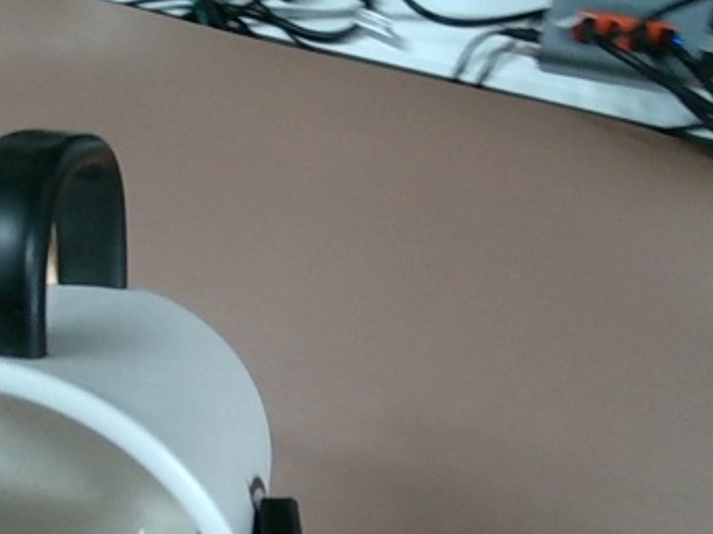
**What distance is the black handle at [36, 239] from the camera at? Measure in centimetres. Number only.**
11.9

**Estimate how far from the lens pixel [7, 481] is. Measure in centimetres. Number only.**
18.3

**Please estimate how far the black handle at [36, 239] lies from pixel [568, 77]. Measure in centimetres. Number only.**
46.7

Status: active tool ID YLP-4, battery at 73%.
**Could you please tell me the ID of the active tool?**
The active tool ID is YLP-4.

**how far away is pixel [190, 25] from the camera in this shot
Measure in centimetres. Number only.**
54.2

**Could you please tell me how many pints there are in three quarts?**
Six pints

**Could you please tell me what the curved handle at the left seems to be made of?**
It seems to be made of plastic.

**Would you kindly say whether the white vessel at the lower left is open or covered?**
It is open.

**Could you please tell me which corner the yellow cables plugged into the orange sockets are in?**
Those cables are black, in the top right corner.

